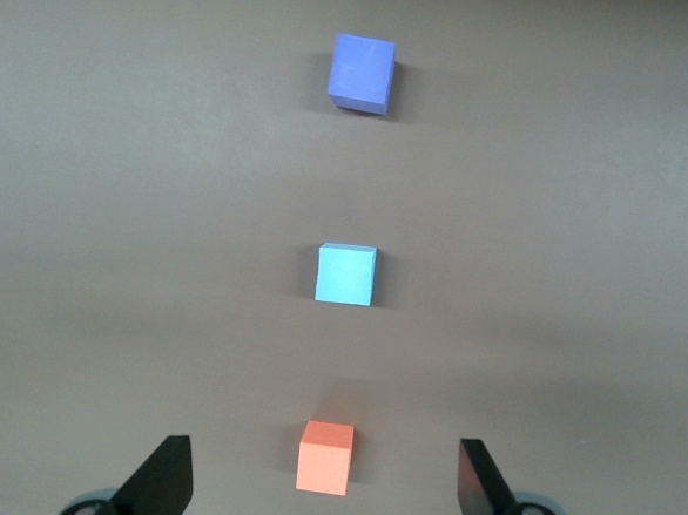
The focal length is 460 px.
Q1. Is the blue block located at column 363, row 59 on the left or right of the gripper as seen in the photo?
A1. right

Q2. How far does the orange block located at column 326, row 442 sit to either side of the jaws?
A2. 2.6 centimetres to the left

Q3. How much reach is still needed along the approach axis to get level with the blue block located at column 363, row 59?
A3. approximately 32.5 centimetres

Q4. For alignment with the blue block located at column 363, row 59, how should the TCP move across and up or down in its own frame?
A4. 1.7 centimetres to the right, 25.1 centimetres up

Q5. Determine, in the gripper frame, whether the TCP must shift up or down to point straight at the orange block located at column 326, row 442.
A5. down

